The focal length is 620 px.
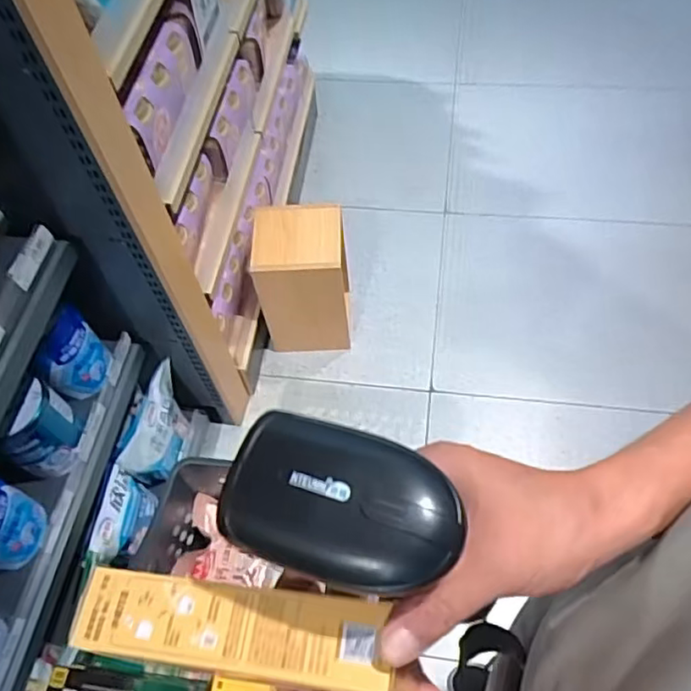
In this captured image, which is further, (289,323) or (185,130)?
(289,323)

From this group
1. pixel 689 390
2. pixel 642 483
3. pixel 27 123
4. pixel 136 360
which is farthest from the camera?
pixel 689 390

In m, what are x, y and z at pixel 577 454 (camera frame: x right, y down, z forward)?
(0.537, 0.252, 1.446)

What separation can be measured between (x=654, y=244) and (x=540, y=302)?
36.0cm

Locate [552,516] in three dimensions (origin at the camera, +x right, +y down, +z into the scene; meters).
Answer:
(0.091, 0.075, 0.274)

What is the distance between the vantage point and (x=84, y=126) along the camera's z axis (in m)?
0.753

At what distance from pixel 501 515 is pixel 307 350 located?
4.397 feet

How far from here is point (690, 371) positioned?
1578 millimetres

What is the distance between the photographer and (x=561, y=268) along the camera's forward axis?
66.65 inches

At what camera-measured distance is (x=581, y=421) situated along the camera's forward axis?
4.865 ft

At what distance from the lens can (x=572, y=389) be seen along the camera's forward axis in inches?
62.56

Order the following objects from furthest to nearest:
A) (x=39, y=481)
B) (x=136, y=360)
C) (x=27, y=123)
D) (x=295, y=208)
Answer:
(x=295, y=208)
(x=136, y=360)
(x=39, y=481)
(x=27, y=123)

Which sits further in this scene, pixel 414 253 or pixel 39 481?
pixel 414 253

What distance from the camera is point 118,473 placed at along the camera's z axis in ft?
3.666

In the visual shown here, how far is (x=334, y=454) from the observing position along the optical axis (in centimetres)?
27.2

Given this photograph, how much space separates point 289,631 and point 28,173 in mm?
755

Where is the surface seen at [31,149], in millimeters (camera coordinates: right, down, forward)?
(-393, -246, 782)

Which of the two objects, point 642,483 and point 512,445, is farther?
point 512,445

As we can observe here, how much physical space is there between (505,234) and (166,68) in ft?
3.468

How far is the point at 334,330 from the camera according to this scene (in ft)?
5.152

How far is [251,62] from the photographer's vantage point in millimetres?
1341

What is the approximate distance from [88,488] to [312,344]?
0.694 m

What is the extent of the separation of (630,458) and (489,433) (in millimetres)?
1213
